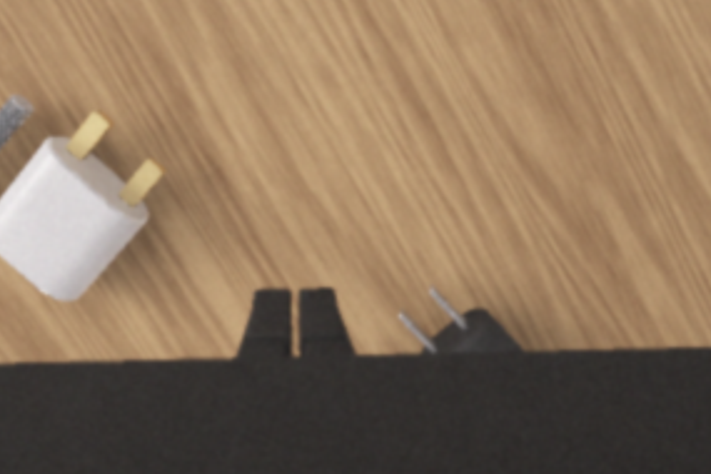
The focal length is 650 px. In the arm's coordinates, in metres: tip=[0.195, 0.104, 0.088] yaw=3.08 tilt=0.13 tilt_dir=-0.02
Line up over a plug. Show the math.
Plug: at (68, 213)
Spot straight below the gripper: (331, 201)
Offset right in the image ≈ -0.081 m
Offset up in the image ≈ 0.001 m
Image right, in the arm's axes = (cos(yaw), sin(yaw)) = (cos(3.08), sin(3.08)) = (-0.998, 0.062)
Image up, in the arm's axes = (-sin(yaw), cos(yaw)) = (-0.062, -0.998)
Move = offset right × image right + offset up × image up = -0.081 × (-0.998, 0.062) + 0.001 × (-0.062, -0.998) = (0.081, -0.006) m
New position = tip + move = (0.195, 0.104) + (0.081, -0.006) = (0.276, 0.098) m
Distance to move = √(0.081² + (-0.006)²) = 0.081 m
Lined up before moving (within 0.02 m)? 0.081 ≥ 0.02, so no
